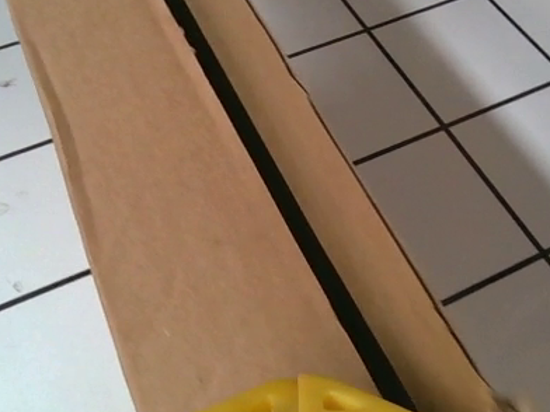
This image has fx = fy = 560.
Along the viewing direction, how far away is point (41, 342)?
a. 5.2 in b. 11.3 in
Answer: b
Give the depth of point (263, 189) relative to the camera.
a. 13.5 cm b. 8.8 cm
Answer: a
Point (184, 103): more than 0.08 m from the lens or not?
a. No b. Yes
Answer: b
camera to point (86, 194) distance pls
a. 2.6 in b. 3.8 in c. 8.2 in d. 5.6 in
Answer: d
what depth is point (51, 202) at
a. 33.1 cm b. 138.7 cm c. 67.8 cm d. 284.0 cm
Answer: a
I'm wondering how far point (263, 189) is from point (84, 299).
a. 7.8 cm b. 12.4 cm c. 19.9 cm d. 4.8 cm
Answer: c
